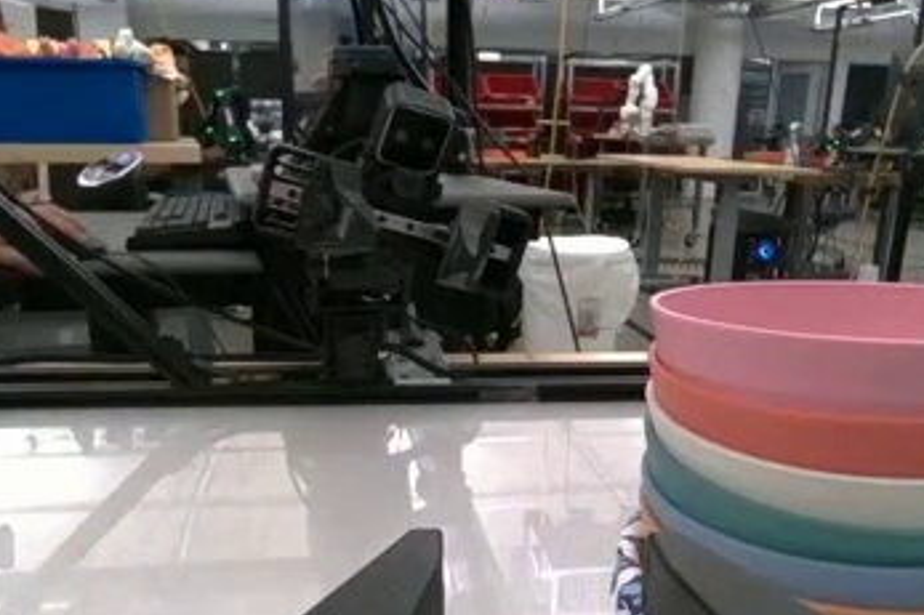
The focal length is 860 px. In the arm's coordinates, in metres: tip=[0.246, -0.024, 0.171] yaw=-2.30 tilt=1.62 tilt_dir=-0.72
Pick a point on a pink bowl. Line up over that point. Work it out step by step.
Pink bowl: at (858, 347)
Where the gripper would land: below the image
Error right in the image ≈ 0.105 m
Error up in the image ≈ 0.146 m
Image right, in the arm's axes = (cos(yaw), sin(yaw)) = (cos(-2.30), sin(-2.30)) = (-0.666, -0.746)
Image up, in the arm's axes = (-sin(yaw), cos(yaw)) = (0.746, -0.666)
Move = error right × image right + error up × image up = 0.105 × (-0.666, -0.746) + 0.146 × (0.746, -0.666) = (0.039, -0.176) m
Target = tip + move = (0.246, -0.024) + (0.039, -0.176) = (0.285, -0.200) m
Length of the move = √(0.039² + (-0.176)²) = 0.180 m
Lined up before the move (within 0.02 m)? 0.180 ≥ 0.02, so no
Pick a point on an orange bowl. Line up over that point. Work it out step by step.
Orange bowl: at (882, 445)
Where the gripper would land: below the image
Error right in the image ≈ 0.117 m
Error up in the image ≈ 0.145 m
Image right, in the arm's axes = (cos(yaw), sin(yaw)) = (cos(-2.30), sin(-2.30)) = (-0.666, -0.746)
Image up, in the arm's axes = (-sin(yaw), cos(yaw)) = (0.746, -0.666)
Move = error right × image right + error up × image up = 0.117 × (-0.666, -0.746) + 0.145 × (0.746, -0.666) = (0.030, -0.184) m
Target = tip + move = (0.246, -0.024) + (0.030, -0.184) = (0.276, -0.208) m
Length of the move = √(0.030² + (-0.184)²) = 0.186 m
Lined up before the move (within 0.02 m)? 0.186 ≥ 0.02, so no
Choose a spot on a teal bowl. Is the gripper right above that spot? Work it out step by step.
Teal bowl: at (786, 533)
Where the gripper would land: below the image
Error right in the image ≈ 0.095 m
Error up in the image ≈ 0.153 m
Image right, in the arm's axes = (cos(yaw), sin(yaw)) = (cos(-2.30), sin(-2.30)) = (-0.666, -0.746)
Image up, in the arm's axes = (-sin(yaw), cos(yaw)) = (0.746, -0.666)
Move = error right × image right + error up × image up = 0.095 × (-0.666, -0.746) + 0.153 × (0.746, -0.666) = (0.051, -0.173) m
Target = tip + move = (0.246, -0.024) + (0.051, -0.173) = (0.297, -0.197) m
Length of the move = √(0.051² + (-0.173)²) = 0.180 m
Lined up (within 0.02 m)? 0.180 ≥ 0.02, so no
